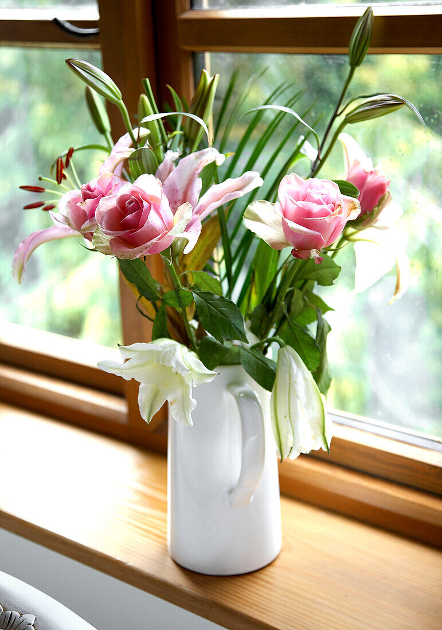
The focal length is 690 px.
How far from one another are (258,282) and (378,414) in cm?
28

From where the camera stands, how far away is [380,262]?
70cm

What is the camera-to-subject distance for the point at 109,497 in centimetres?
94

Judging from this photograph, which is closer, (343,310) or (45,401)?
(343,310)

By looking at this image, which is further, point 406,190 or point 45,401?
point 45,401

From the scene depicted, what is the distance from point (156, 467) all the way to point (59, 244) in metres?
0.42

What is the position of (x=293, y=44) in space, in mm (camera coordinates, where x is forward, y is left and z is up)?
(769, -82, 304)

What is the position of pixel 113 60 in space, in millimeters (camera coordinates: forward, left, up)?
(890, 140, 330)

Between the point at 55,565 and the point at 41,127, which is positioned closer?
the point at 55,565

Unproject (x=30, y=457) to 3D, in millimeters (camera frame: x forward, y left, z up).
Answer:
(1046, 290, -217)

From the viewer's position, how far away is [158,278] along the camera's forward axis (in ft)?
3.06

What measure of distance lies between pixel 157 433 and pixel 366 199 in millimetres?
542

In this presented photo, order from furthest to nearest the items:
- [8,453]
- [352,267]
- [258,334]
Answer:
1. [8,453]
2. [352,267]
3. [258,334]

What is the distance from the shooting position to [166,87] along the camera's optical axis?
2.97 ft

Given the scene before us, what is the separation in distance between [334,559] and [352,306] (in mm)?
306

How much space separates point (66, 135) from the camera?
109cm

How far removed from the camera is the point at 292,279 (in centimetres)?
67

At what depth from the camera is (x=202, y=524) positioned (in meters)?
0.72

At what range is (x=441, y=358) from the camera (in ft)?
2.68

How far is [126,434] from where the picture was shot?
1077mm

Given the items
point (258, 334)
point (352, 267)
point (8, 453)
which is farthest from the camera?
point (8, 453)

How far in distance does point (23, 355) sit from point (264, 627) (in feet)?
2.29

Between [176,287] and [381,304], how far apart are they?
0.32m
